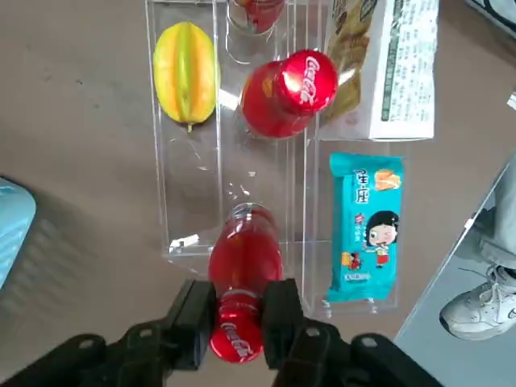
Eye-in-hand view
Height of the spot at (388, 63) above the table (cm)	25.0
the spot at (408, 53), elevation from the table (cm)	25.3
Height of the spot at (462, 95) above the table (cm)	0.0
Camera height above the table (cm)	40.5
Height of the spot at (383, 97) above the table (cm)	24.9
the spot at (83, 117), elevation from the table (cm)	0.0
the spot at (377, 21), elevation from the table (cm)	24.2
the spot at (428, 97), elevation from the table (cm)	25.1
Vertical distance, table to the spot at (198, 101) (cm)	5.5
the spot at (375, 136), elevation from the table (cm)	24.8
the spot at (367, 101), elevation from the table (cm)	24.2
